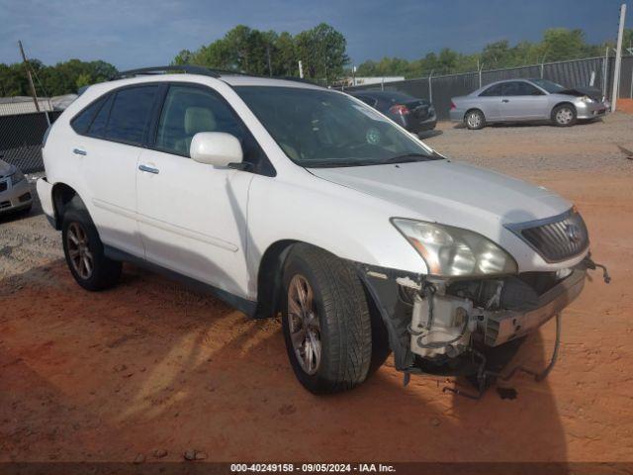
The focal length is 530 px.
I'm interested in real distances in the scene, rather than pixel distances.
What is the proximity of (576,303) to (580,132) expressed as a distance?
39.6 feet

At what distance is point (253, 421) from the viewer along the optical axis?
9.52 feet

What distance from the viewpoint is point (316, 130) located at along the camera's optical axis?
364 centimetres

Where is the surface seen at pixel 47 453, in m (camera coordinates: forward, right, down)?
(2.72, -1.38, 1.11)

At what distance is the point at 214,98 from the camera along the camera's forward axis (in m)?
3.68

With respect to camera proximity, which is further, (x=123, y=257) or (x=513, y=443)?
(x=123, y=257)

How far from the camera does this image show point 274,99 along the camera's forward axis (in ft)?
12.2

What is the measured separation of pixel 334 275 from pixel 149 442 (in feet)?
4.25

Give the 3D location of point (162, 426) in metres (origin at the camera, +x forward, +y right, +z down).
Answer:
(2.90, -0.84, 1.03)

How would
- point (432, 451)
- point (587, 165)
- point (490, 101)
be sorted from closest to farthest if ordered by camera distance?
point (432, 451)
point (587, 165)
point (490, 101)

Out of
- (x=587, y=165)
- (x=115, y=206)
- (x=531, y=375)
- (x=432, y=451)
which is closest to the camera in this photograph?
(x=432, y=451)

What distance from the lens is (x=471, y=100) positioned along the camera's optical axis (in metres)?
17.7

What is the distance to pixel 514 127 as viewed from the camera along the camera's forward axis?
17.4m

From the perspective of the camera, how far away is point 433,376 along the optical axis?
107 inches

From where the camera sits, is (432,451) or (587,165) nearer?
(432,451)

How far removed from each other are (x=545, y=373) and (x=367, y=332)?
1164 mm

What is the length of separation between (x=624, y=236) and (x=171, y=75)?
471cm

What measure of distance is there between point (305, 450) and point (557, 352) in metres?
1.61

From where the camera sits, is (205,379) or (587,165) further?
(587,165)

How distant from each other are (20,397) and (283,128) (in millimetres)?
2341

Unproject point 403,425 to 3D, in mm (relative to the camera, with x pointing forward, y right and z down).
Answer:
(2807, 457, 990)

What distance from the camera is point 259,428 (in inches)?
111

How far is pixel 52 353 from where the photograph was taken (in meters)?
3.80
